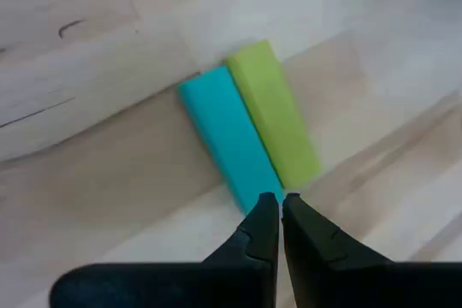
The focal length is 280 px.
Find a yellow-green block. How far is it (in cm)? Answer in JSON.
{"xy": [254, 64], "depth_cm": 13.4}
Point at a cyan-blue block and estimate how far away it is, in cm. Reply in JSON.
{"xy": [208, 92], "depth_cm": 12.7}
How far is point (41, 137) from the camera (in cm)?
11.7
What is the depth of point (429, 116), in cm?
20.6
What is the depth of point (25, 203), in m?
0.117
